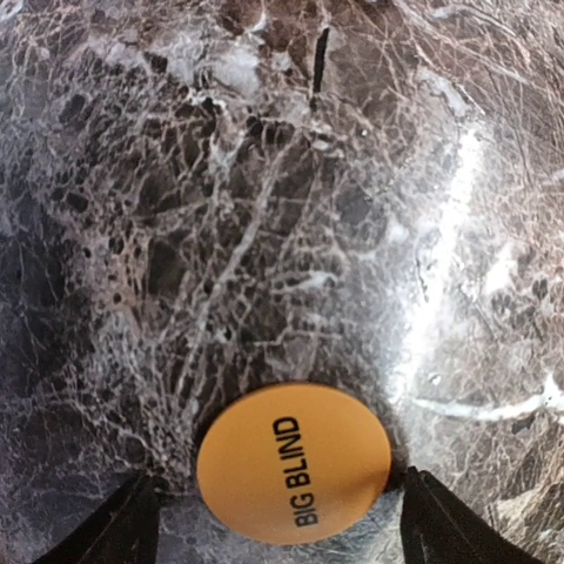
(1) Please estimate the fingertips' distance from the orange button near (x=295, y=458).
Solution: The orange button near (x=295, y=458) is 0.012 m away.
